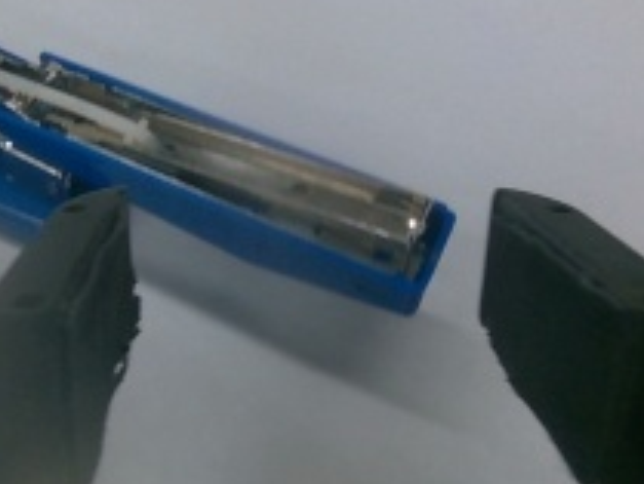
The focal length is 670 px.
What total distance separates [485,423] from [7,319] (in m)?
0.118

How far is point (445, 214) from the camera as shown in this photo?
0.143 m

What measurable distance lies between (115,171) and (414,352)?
8.3cm

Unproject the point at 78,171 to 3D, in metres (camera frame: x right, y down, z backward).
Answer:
(-0.059, -0.017, -0.157)

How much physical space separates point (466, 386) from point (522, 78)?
0.383ft

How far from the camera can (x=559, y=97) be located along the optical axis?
0.226m

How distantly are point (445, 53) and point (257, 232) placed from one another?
0.123 meters

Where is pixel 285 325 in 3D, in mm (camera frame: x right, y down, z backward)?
(-9, 20, -165)

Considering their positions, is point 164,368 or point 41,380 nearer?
point 41,380

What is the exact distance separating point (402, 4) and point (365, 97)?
55 mm

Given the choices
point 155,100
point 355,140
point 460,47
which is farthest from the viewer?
point 460,47

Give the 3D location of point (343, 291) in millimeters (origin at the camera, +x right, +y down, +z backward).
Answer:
(4, 10, -144)

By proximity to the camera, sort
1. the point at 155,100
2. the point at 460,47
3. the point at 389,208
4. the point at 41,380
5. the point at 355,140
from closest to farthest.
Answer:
the point at 41,380 < the point at 389,208 < the point at 155,100 < the point at 355,140 < the point at 460,47

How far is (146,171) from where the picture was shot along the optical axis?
147mm

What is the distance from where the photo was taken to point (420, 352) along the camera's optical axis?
0.165 metres

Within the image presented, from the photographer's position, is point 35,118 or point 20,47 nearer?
point 35,118

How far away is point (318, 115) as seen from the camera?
0.689ft

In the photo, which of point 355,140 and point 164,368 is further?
point 355,140

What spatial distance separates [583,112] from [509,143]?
0.102 feet

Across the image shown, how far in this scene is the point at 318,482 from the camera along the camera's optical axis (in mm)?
145

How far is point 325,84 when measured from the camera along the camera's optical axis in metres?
0.219

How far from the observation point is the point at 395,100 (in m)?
0.217

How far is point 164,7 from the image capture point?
23.5 centimetres
